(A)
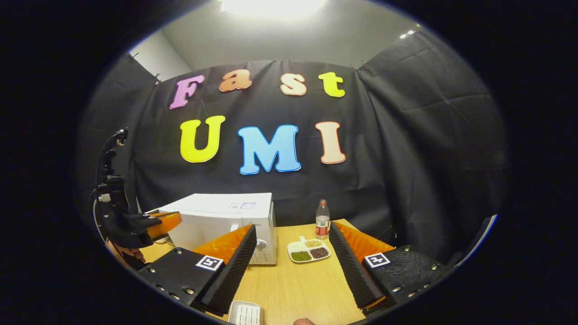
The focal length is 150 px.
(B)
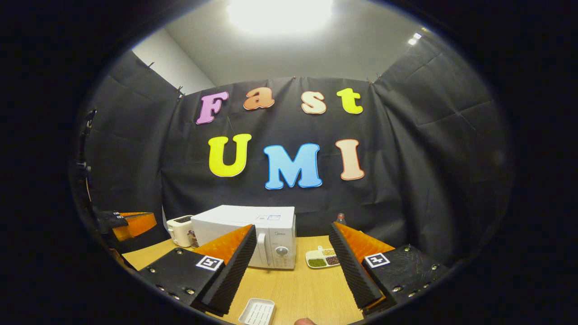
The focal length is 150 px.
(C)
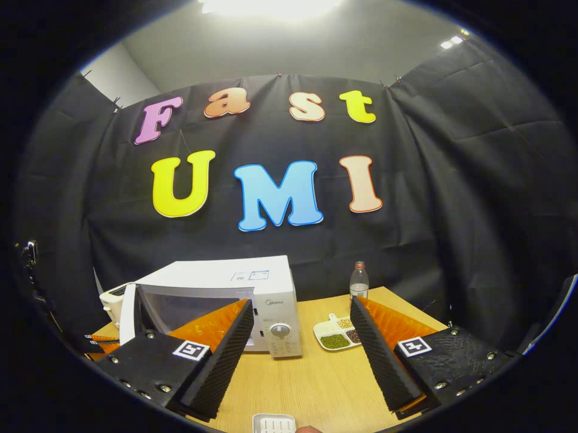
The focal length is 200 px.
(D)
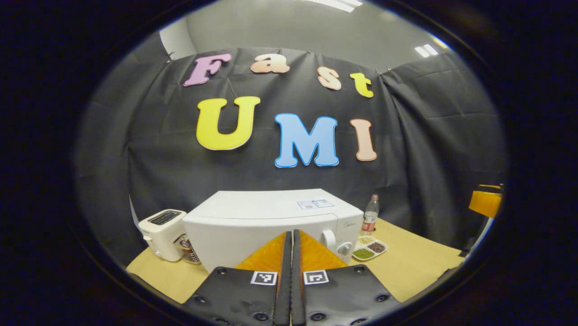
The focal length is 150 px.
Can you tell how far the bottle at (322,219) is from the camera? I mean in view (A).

57.0 cm.

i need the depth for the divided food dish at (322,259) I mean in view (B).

Roughly 47.5 cm from the viewpoint.

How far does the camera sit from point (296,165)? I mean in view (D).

It's roughly 74.7 cm from the lens.

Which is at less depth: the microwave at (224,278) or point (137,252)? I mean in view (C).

It looks like the microwave at (224,278) is nearer.

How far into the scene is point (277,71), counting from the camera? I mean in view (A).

It's 84.4 cm away.

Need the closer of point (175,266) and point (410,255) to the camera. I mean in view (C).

It's point (175,266).

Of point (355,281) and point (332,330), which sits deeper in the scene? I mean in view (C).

My answer is point (355,281).

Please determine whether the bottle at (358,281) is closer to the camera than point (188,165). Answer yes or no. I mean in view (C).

Yes

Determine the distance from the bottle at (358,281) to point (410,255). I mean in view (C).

It comes to 40.2 cm.

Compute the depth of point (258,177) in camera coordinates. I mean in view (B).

Maybe 86.3 cm.

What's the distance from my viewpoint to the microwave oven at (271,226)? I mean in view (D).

Estimated at 25.8 cm.

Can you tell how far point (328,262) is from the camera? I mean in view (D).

The camera is 8.1 cm from point (328,262).

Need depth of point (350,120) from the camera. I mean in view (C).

83.8 cm, roughly.

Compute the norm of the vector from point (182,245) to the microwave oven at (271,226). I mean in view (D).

That's roughly 38.0 cm.

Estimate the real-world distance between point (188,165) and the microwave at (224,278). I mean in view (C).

Somewhere around 59.5 cm.

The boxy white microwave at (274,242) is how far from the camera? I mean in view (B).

About 42.0 cm from the camera.

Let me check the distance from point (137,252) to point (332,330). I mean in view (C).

It's about 87.7 cm.

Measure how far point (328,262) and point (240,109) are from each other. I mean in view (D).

Looks like 77.4 cm.

